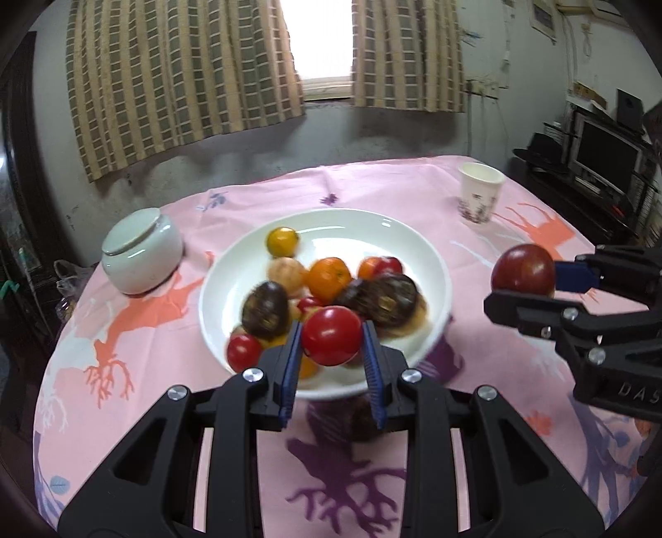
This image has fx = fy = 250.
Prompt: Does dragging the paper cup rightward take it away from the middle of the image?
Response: yes

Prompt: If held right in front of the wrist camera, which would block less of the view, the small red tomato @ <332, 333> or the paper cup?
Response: the small red tomato

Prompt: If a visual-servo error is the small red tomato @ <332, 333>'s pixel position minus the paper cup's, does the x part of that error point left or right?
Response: left

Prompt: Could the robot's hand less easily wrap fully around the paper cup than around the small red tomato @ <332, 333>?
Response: yes

